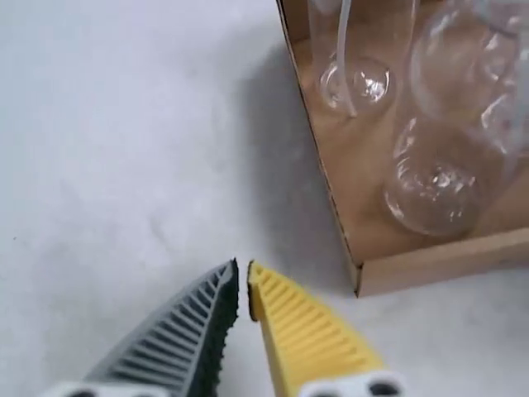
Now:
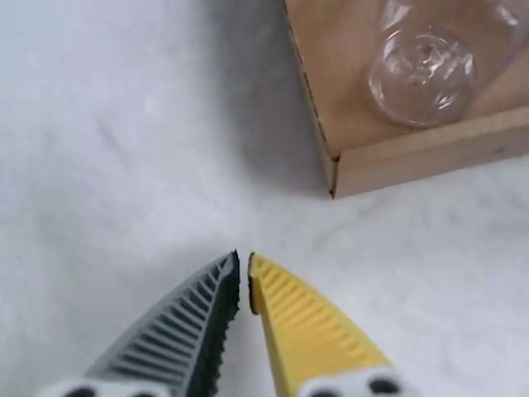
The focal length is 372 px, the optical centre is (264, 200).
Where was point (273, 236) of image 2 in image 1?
hidden
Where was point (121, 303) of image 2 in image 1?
hidden
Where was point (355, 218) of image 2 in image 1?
[378, 317]
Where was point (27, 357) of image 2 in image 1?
out of view
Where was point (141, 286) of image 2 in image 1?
hidden
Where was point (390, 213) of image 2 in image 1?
[410, 313]
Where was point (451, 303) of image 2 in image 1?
out of view
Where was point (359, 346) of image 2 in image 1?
on the gripper
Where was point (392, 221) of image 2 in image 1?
[412, 320]
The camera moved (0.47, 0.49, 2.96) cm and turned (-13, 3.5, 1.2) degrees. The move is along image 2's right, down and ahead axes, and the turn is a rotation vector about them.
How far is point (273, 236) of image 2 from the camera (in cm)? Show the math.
Match in image 1: hidden, so can't triangulate
Depth by eye ≈ 16.8 cm
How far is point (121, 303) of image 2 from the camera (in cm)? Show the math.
Match in image 1: hidden, so can't triangulate
Depth by eye ≈ 17.2 cm
